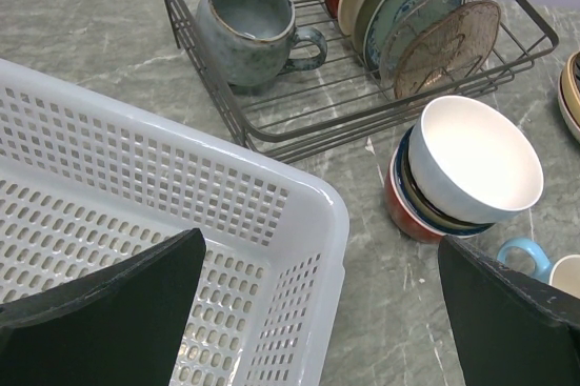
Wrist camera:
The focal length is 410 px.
1. If this photo were cropped to just its left half, would most of the mug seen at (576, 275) survive the crop?
no
2. If the camera were level and pointing due north, would the mug be toward the west or east?
east
